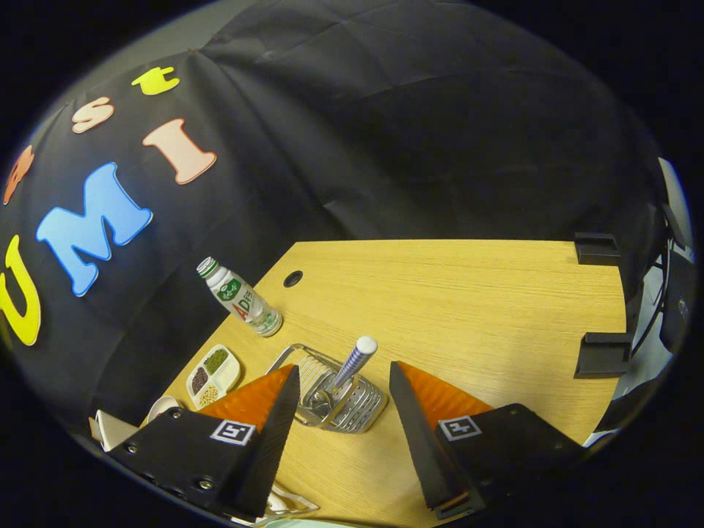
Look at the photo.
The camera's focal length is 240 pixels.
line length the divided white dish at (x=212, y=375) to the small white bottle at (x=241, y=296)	0.203 metres
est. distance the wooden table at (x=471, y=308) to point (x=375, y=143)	0.602 metres
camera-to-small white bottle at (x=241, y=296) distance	0.353 metres
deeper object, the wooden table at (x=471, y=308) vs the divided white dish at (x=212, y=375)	The divided white dish
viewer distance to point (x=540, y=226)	0.514 metres
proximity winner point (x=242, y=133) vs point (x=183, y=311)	Point (x=183, y=311)
